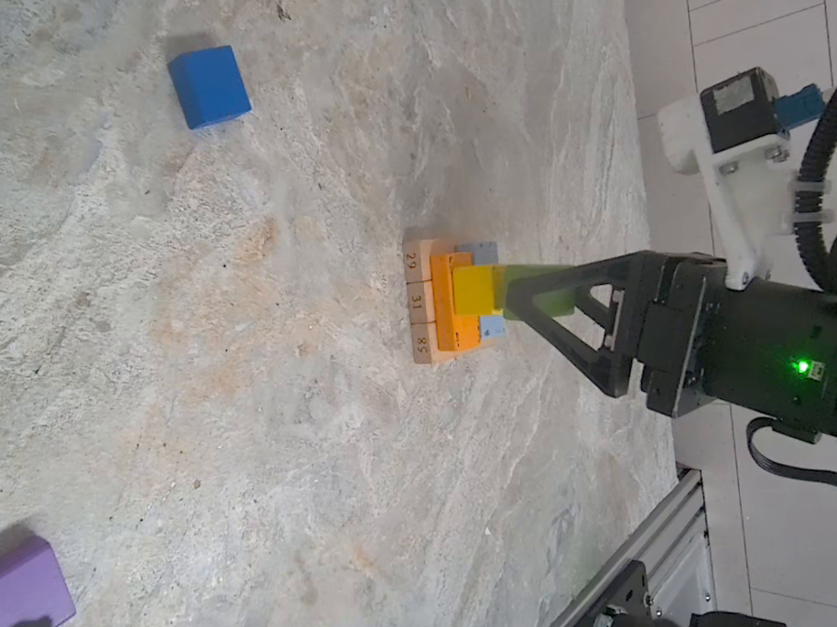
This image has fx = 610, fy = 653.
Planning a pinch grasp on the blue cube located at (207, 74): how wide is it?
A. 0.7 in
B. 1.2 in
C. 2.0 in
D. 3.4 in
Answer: B
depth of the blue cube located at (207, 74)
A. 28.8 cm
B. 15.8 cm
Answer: A
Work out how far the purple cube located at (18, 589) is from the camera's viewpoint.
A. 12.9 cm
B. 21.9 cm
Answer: B
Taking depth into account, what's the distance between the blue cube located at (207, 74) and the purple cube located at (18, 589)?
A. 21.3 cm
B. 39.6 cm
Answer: A
